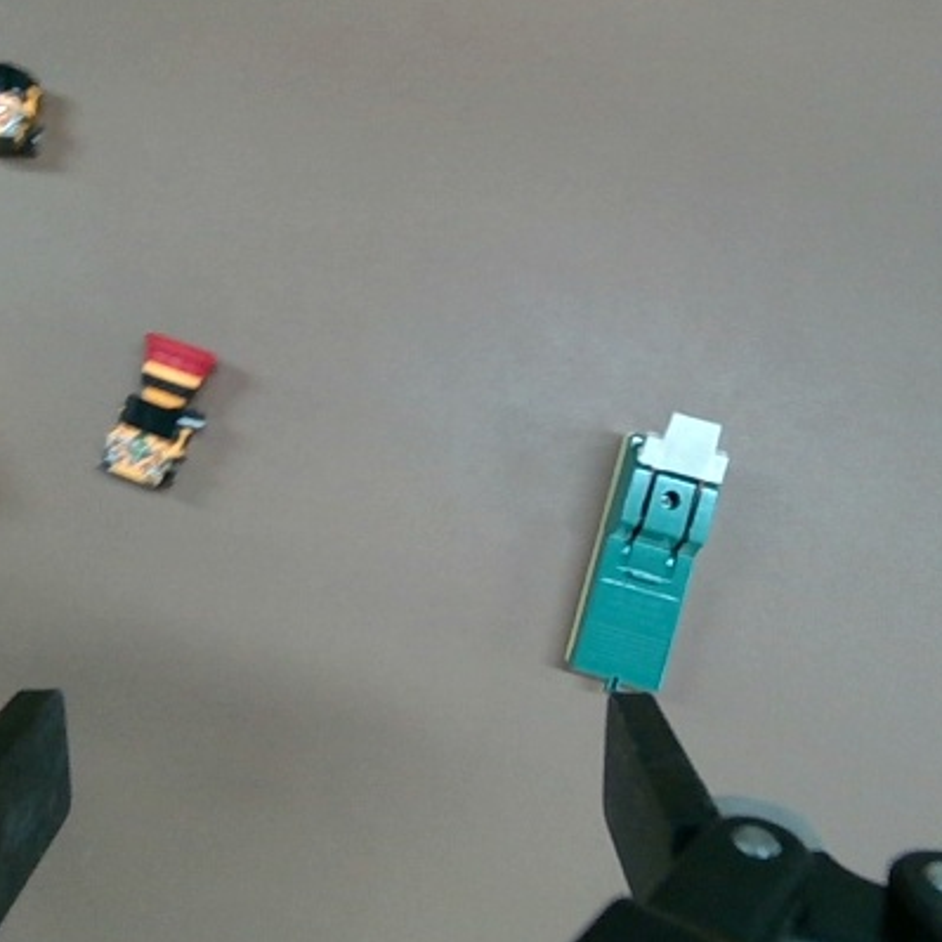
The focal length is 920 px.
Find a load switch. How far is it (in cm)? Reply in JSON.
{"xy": [652, 565], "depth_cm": 44.0}
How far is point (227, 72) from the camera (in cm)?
50.9
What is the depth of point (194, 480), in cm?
48.5
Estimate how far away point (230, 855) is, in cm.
46.4
